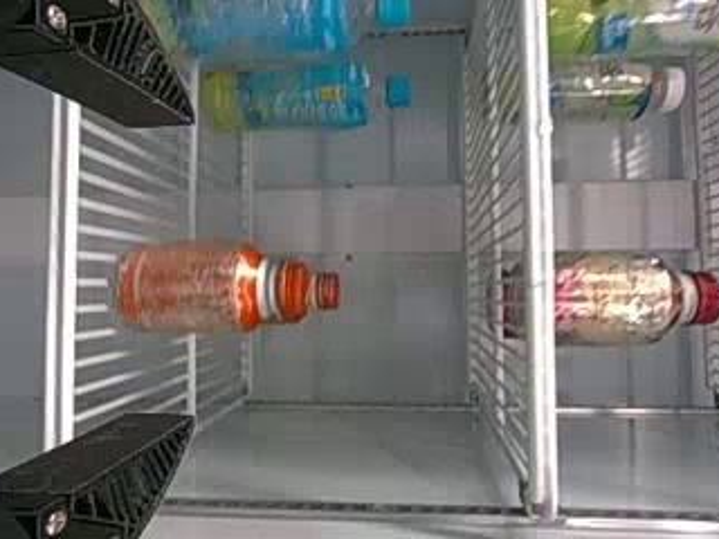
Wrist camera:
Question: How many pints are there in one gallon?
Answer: Eight pints

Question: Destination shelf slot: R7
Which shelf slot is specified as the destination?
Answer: The specified destination is shelf slot R7.

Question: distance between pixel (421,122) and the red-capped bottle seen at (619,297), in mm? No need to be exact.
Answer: 399 mm

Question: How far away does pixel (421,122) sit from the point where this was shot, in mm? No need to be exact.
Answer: 636 mm

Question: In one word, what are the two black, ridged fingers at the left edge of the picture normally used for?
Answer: Gripping

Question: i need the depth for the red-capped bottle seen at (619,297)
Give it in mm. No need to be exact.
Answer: 309 mm

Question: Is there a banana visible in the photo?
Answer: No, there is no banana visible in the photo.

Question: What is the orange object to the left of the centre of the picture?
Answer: A drink bottle

